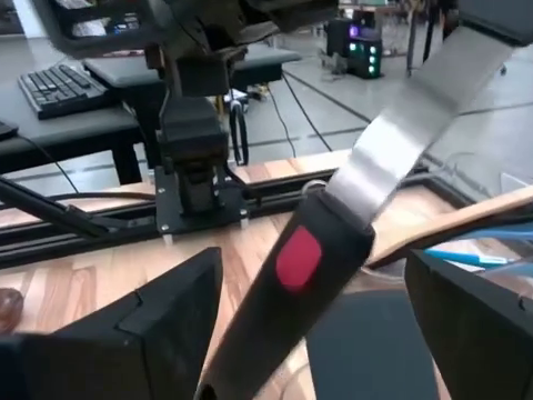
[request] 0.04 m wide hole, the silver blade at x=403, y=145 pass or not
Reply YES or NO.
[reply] YES
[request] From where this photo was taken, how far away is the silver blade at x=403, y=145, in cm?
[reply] 10.4
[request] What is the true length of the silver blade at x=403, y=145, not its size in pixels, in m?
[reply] 0.061
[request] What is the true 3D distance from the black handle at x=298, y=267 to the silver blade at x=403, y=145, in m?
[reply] 0.048
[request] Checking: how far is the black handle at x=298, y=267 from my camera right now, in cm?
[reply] 11.4
